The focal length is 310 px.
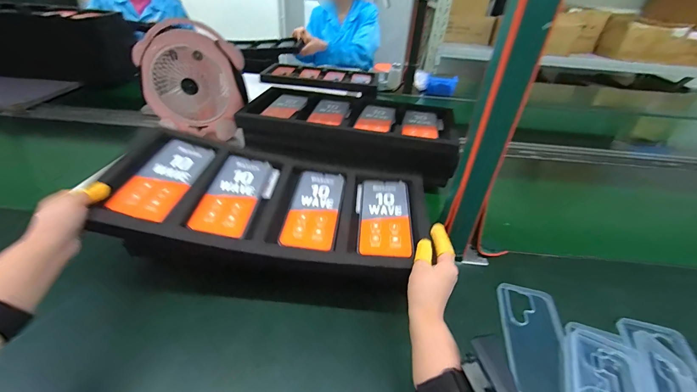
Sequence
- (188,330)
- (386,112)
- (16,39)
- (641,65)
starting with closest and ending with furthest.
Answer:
(188,330) < (386,112) < (16,39) < (641,65)

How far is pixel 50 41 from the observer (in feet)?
4.59

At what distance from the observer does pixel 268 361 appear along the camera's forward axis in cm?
41.1

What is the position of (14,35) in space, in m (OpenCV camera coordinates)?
(-1.405, -0.673, 1.315)

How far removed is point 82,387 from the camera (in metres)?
0.46

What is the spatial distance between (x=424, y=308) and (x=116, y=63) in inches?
81.28

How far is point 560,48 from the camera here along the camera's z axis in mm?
2116

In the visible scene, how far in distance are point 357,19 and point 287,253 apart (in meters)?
1.50

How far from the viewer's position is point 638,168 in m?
0.89

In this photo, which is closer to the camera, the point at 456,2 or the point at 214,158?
the point at 214,158

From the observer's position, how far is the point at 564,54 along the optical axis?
2.15 meters

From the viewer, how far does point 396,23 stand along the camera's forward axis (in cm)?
232.0

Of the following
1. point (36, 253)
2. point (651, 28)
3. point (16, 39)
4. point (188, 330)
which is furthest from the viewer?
point (651, 28)

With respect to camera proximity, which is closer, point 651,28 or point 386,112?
point 386,112

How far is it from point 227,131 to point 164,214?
0.45m

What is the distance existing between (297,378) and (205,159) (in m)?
0.37

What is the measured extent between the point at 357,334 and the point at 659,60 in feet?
9.11

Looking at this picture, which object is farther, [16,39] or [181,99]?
[16,39]

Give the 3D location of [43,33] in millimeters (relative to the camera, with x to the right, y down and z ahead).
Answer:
(-1315, -699, 1347)

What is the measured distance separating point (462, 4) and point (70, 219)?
2404 mm

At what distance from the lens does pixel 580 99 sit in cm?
193.4

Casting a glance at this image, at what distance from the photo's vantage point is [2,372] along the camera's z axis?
430 millimetres

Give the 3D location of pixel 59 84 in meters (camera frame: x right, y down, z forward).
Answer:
(-1.063, -0.411, 1.150)
